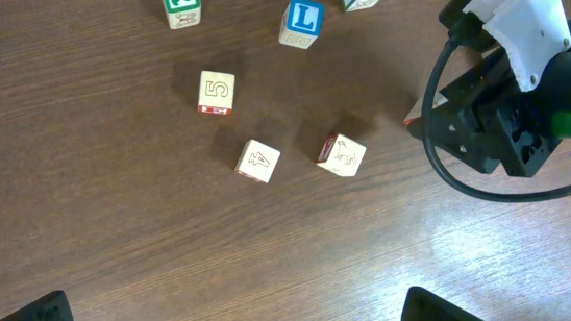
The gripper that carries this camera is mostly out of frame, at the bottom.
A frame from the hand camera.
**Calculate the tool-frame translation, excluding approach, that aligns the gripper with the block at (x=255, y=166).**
Right by 1.5 cm, then down by 4.3 cm.

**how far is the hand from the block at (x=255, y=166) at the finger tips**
21.5 cm.

